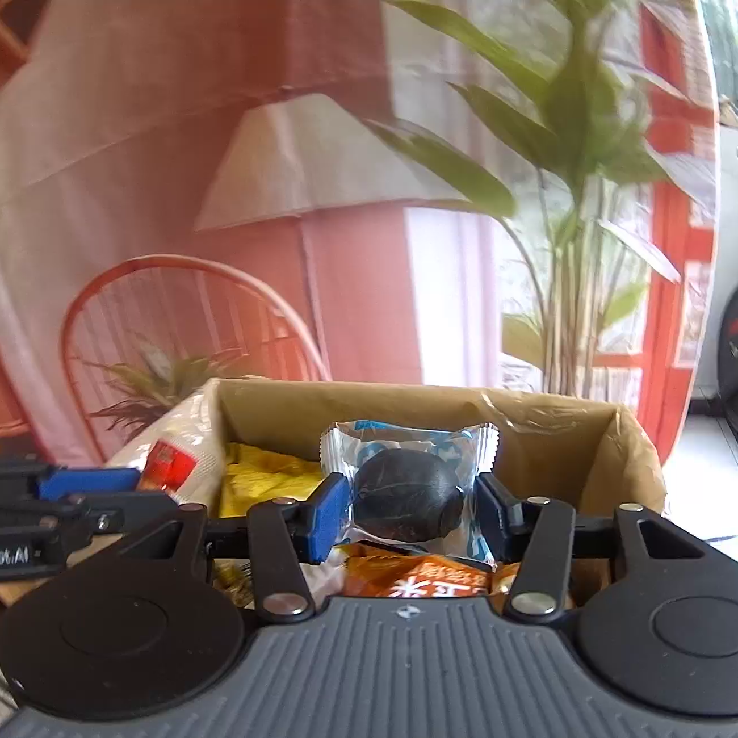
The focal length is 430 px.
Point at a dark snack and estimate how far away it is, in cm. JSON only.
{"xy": [407, 495], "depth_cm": 13.2}
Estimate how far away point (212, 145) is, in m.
0.35
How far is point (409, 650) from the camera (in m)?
0.05
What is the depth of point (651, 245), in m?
0.41
